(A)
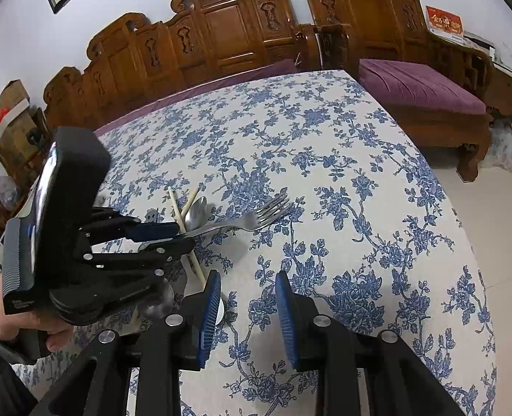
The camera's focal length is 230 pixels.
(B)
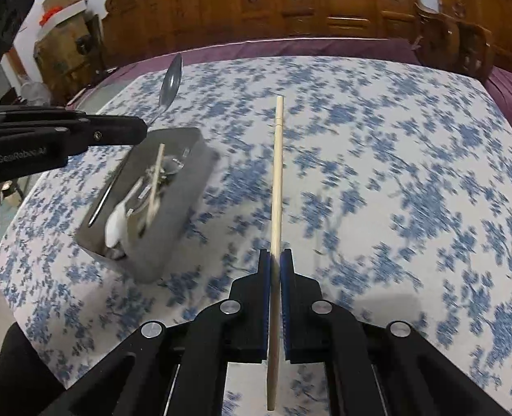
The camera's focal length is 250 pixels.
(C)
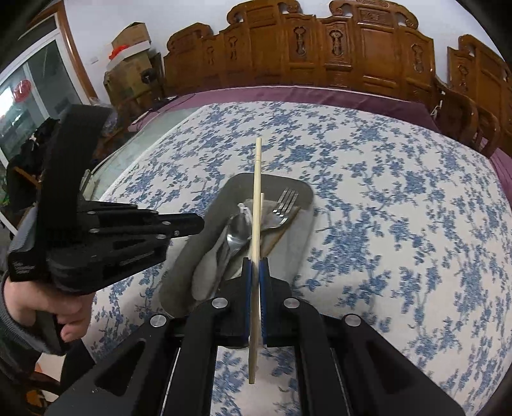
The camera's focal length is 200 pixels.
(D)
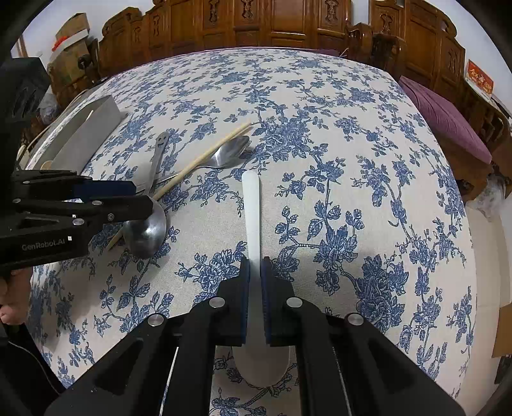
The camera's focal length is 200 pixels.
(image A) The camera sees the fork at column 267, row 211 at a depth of 25 cm.
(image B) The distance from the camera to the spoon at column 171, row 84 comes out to 15 cm.
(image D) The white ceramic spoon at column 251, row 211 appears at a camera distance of 15 cm.
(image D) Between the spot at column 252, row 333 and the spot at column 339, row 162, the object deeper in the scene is the spot at column 339, row 162.
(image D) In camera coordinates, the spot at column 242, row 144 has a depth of 17 cm.
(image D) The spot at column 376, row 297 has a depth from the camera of 11 cm.
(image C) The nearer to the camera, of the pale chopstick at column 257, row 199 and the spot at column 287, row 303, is the spot at column 287, row 303.
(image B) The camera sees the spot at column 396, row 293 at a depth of 20 cm.
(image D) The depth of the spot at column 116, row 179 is 19 cm.
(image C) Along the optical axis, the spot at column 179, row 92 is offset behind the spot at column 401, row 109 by 80 cm.
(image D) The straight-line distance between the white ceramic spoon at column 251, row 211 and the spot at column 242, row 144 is 7 cm.
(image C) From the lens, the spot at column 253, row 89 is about 106 cm away.
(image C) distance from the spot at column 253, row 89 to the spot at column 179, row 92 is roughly 85 cm
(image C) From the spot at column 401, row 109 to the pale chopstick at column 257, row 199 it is 100 cm.
